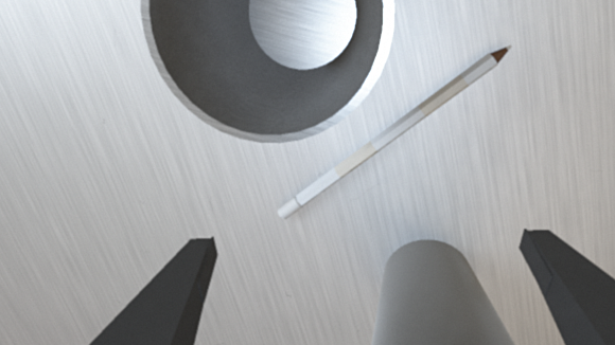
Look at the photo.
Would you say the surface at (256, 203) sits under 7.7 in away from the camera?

no

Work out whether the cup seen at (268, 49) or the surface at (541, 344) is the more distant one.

surface at (541, 344)

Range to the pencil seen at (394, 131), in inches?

9

